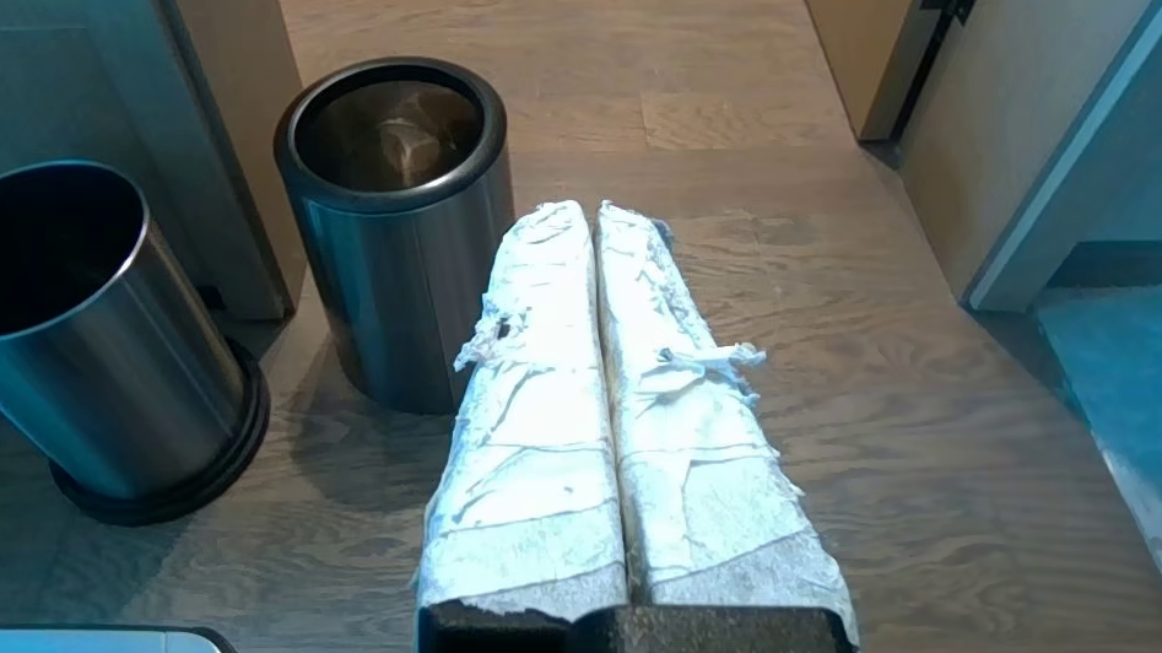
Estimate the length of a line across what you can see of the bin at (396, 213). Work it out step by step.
Real span ≈ 36.9 cm
Endpoints: (383, 59), (414, 411)
Span in the image = √((414 - 383)² + (411 - 59)²) = 353 px
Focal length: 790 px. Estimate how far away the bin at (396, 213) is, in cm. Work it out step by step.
Distance = focal length × real span / span in the image = 790 × 36.9 / 353 = 82.6 cm
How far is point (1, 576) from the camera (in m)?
0.774
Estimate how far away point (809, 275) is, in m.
0.981
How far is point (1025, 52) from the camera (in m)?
0.812
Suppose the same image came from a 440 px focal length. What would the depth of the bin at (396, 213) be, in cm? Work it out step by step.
Distance = focal length × real span / span in the image = 440 × 36.9 / 353 = 46.0 cm
